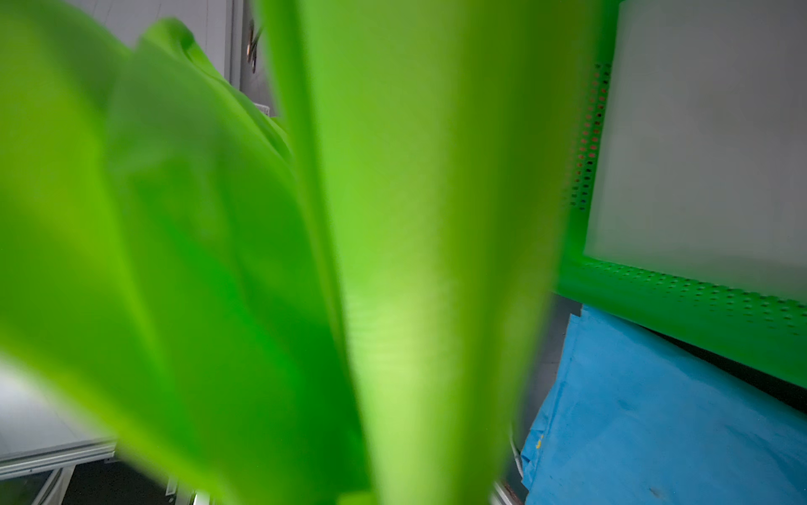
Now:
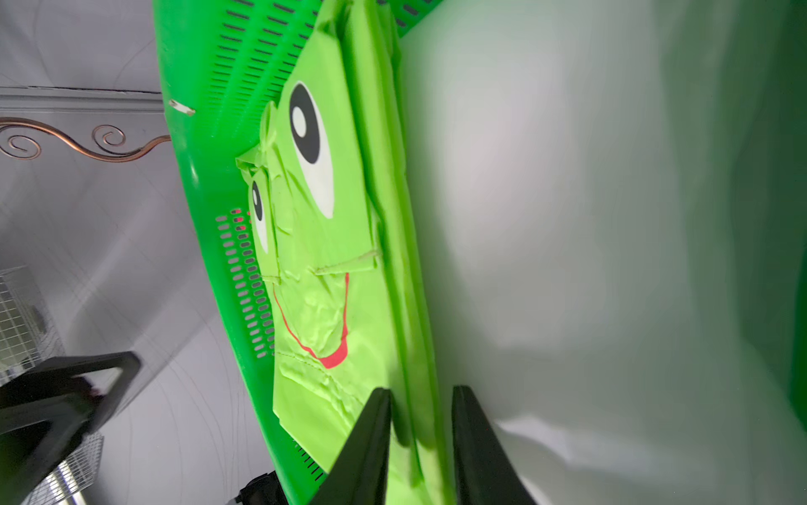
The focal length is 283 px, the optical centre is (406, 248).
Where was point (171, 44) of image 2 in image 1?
out of view
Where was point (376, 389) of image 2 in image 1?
moved
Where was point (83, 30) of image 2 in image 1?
out of view
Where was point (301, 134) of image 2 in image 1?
out of view
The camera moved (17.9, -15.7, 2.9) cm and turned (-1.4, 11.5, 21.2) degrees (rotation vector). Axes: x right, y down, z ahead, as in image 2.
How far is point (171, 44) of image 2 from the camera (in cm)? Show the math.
Same point in image 1: out of view, so can't triangulate
Depth by eye ≈ 12.9 cm
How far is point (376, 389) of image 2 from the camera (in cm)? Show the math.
Same point in image 1: it moved, so can't triangulate
Depth by eye ≈ 8.9 cm
